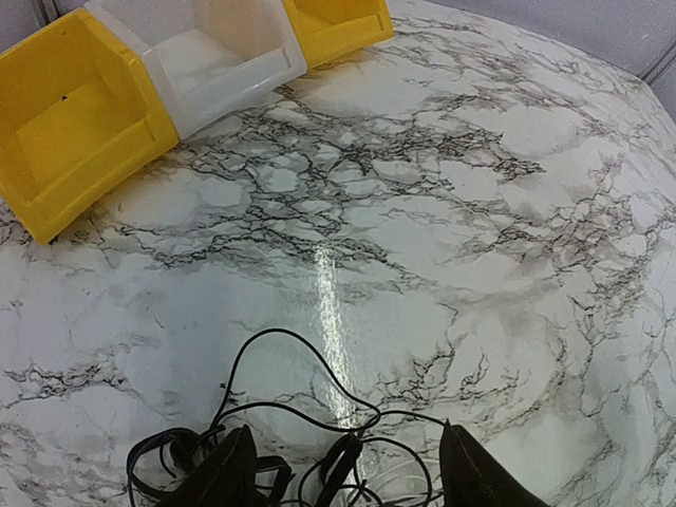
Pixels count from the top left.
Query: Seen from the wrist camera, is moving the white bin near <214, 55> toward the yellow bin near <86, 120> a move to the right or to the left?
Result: left
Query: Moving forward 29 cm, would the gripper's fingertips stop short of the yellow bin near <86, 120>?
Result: No
